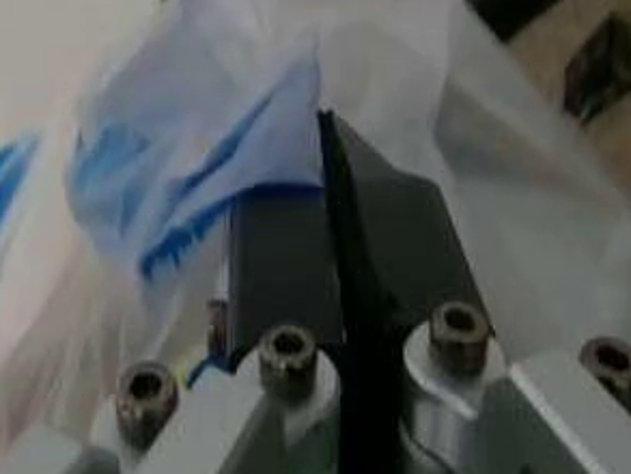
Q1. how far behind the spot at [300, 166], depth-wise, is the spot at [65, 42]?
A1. 402 mm

